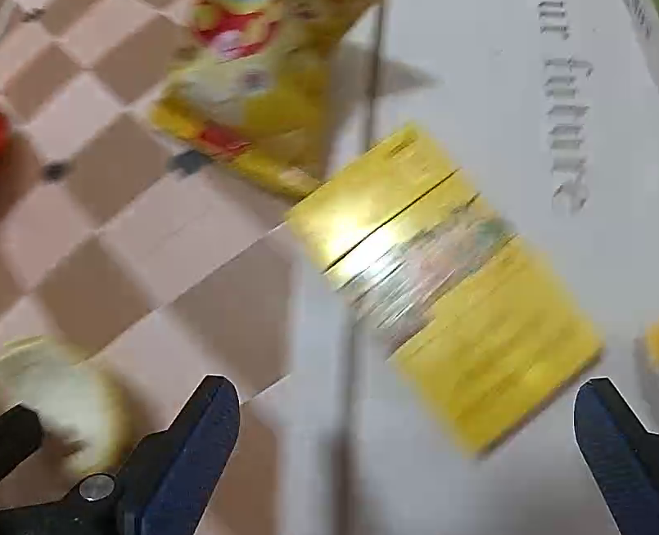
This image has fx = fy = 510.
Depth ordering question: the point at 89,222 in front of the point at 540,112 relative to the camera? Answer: no
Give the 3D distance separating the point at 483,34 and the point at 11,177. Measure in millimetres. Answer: 248 mm
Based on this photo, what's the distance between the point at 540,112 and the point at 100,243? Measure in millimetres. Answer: 190 mm
